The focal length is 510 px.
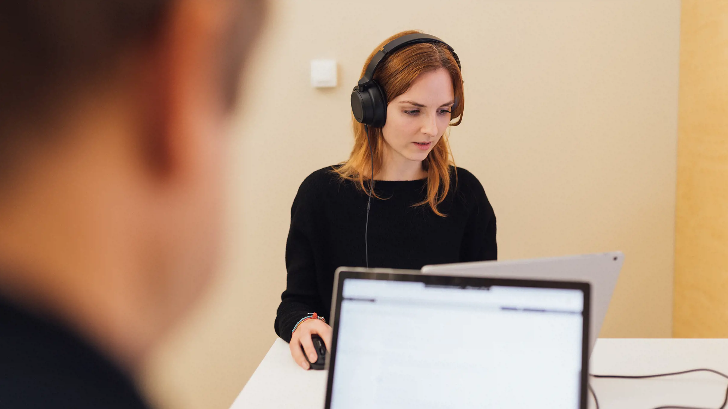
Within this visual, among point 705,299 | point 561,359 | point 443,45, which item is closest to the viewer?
point 561,359

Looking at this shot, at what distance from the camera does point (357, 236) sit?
1216 millimetres

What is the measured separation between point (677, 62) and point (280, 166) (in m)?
1.24

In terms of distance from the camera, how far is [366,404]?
0.53 meters

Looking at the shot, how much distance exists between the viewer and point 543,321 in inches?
20.5

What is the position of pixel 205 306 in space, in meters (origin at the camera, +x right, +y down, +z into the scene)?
(-0.52, 0.33, 1.66)

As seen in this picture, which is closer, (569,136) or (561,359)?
(561,359)

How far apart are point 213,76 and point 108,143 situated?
391 mm

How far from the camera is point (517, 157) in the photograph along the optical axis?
5.16 ft

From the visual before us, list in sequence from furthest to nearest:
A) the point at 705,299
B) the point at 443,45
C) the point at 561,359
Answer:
the point at 705,299 > the point at 443,45 > the point at 561,359

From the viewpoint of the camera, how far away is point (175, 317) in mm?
1661

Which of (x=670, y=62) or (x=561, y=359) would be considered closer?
(x=561, y=359)

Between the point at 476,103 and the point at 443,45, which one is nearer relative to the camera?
the point at 443,45

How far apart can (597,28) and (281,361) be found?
132cm

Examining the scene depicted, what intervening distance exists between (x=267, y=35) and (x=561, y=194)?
1.02 metres

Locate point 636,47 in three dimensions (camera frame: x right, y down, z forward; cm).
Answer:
(81, -47, 152)

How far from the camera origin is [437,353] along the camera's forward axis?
532mm

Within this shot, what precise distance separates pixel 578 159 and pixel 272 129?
3.11 feet

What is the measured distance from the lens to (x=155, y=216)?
1.62 meters

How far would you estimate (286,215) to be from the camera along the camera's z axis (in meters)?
1.62

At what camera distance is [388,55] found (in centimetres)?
111

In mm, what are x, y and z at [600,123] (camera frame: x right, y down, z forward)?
(723, -249, 1554)

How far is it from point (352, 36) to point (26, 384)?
1.50 m
